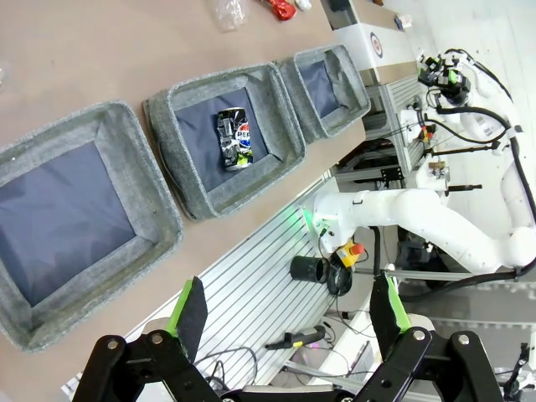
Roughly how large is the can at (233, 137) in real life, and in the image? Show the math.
Actual size ≈ 11.2 cm
Edge pixels: (228, 108), (240, 167)
Size in the image = sqrt((240 - 228)^2 + (167 - 108)^2) = 60 px
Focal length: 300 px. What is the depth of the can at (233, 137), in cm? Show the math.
Distance from the camera = focal length * actual size / size in the image = 300 * 11.2 / 60 = 56.0 cm
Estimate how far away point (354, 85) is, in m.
0.836
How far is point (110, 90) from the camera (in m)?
0.409
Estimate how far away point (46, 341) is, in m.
0.262
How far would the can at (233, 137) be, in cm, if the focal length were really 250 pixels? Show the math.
Distance from the camera = focal length * actual size / size in the image = 250 * 11.2 / 60 = 46.7 cm
